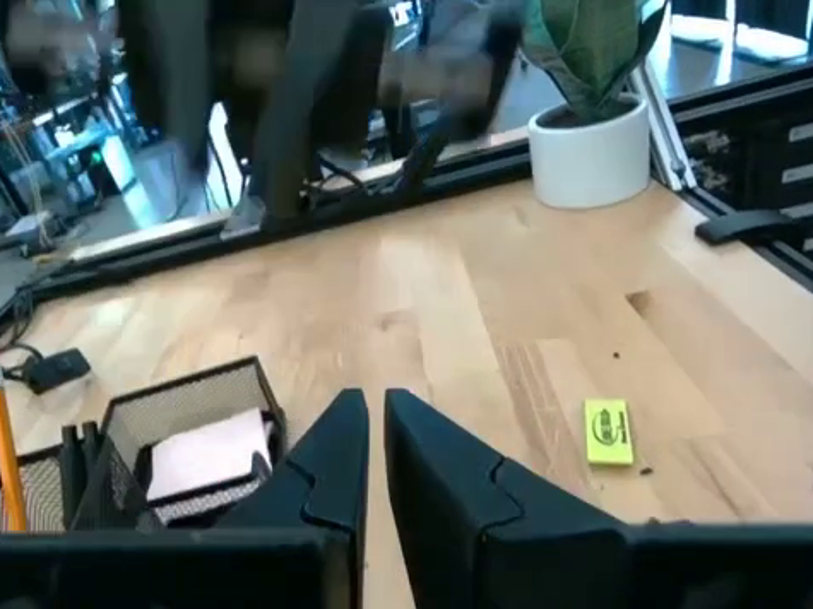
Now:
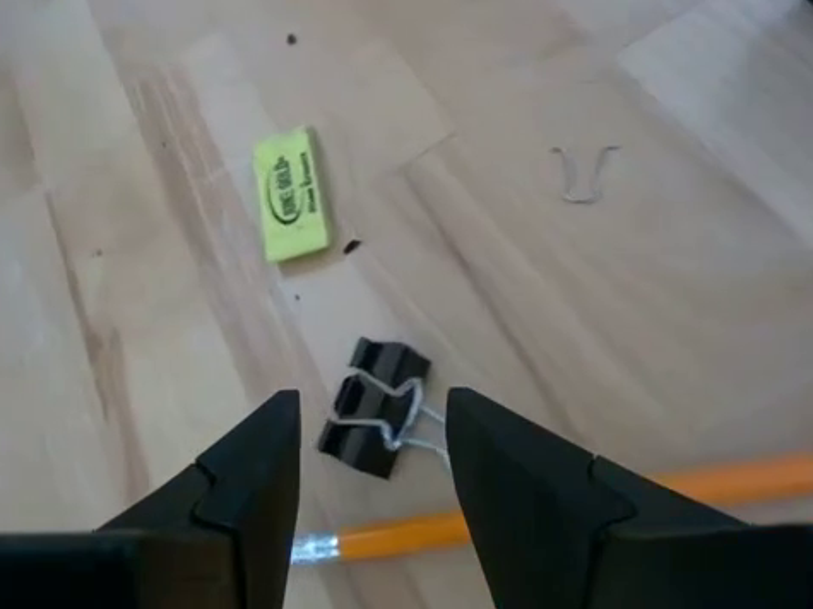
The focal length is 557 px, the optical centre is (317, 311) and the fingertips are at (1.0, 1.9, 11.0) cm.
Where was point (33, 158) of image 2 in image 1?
[422, 365]
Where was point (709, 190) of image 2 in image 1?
out of view
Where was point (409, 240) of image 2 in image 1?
[690, 480]
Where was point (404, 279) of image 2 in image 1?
[683, 499]
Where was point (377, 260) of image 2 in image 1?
[664, 485]
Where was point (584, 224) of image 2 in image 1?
out of view
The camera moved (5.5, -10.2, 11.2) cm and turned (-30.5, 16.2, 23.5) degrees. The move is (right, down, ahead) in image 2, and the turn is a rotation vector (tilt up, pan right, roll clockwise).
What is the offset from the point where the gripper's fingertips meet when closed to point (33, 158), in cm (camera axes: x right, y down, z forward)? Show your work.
In image 1: (422, 365)
Lens distortion: small
Corrected for the turn = (422, 365) rotated by (30.5, -16.2, -23.5) degrees = (214, 42)
Parallax in x = 214 - 33 = 181 px
Pixels from centre = 214 - 317 = -103 px
Depth = (focal length × move right - pixels from centre × move ahead) / parallax = (557 × 5.5 - (-103) × 11.2) / 181 = (3063.5 - (-1153.6)) / 181 = 4217.1 / 181 = 23.3 cm
Right of the camera ≈ -12.0 cm
Down from the camera ≈ -6.5 cm
Offset = (right, down, depth) - fingertips = (-12.0, -6.5, 23.3) - (1.0, 1.9, 11.0) = (-13.0, -8.4, 12.3) cm
Between the fingers? no
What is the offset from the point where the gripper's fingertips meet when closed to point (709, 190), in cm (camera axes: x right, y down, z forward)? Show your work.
In image 1: out of view, so can't triangulate
Depth by eye ≈ 13.7 cm
Right of the camera ≈ 9.8 cm
Down from the camera ≈ -3.0 cm
Offset = (right, down, depth) - fingertips = (9.8, -3.0, 13.7) - (1.0, 1.9, 11.0) = (8.8, -4.9, 2.7) cm
Between the fingers? no
